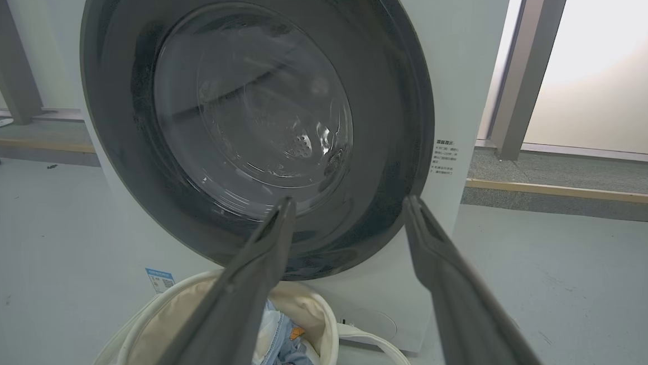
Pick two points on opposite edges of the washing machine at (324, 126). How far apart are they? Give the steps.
Actual span ≈ 55.0 cm
Endpoints: (80, 71), (469, 159)
Span in pixels = √((469 - 80)² + (159 - 71)²) = 399 px
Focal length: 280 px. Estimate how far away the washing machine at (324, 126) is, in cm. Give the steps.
Distance = focal length × actual span / span in pixels = 280 × 55.0 / 399 = 38.6 cm
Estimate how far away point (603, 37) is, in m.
1.095
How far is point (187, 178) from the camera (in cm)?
46.0
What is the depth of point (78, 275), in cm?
74.3
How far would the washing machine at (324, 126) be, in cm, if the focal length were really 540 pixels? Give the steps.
Distance = focal length × actual span / span in pixels = 540 × 55.0 / 399 = 74.4 cm
